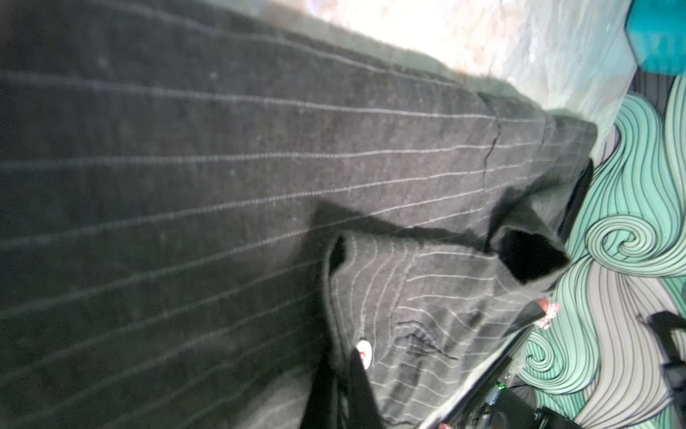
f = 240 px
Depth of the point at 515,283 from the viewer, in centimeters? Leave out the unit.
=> 18.0
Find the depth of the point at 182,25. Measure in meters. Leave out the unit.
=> 0.046
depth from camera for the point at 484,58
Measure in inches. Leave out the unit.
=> 5.1
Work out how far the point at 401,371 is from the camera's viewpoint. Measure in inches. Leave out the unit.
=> 5.8
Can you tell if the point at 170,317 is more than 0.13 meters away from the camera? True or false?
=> false
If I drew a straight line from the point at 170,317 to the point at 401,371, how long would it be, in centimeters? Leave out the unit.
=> 13.4
